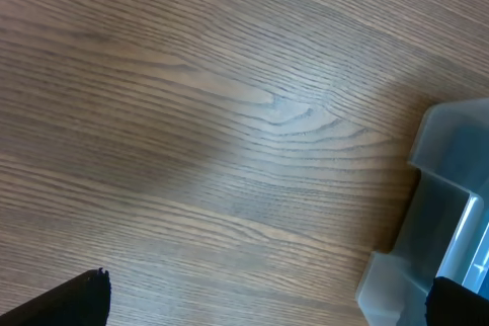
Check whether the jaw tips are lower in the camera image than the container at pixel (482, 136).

Yes.

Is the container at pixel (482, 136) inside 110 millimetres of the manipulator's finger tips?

No.

